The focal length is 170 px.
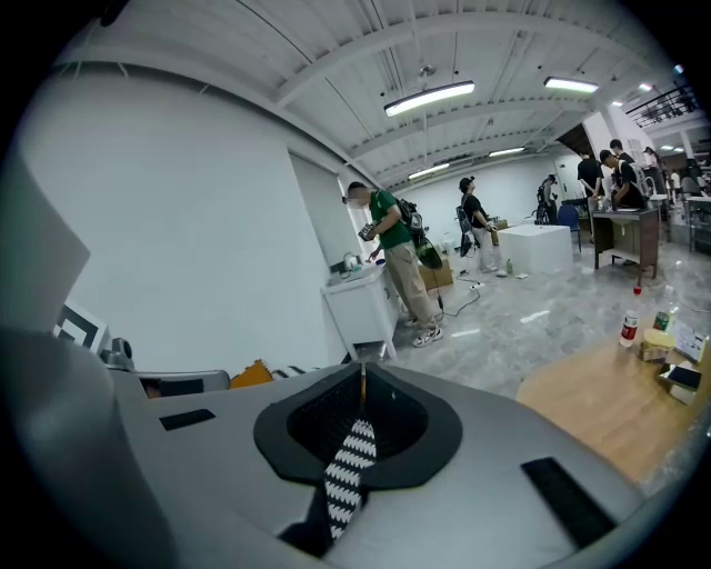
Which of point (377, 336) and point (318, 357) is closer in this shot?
point (318, 357)

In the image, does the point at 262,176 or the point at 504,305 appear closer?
the point at 262,176

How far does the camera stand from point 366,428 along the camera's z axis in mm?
532

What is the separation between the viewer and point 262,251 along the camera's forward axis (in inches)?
40.68

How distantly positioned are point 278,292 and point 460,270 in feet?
10.902

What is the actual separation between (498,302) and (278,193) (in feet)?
8.172

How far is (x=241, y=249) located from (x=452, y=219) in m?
5.163

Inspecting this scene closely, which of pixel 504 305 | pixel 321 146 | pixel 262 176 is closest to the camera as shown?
pixel 262 176

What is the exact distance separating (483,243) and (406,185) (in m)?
3.214

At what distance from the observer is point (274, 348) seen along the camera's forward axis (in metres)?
0.952

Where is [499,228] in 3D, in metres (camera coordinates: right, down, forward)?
(3.770, -1.537, 3.714)

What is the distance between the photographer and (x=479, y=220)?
213.4cm

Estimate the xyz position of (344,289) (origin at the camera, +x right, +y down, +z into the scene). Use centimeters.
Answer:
(-14.2, 4.4, 140.6)

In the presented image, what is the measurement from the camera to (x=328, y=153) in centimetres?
231.1

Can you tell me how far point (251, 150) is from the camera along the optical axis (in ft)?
3.332

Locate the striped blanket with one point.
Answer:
(348, 465)

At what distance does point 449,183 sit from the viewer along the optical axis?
4.100 m

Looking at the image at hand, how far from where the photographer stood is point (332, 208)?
2402mm
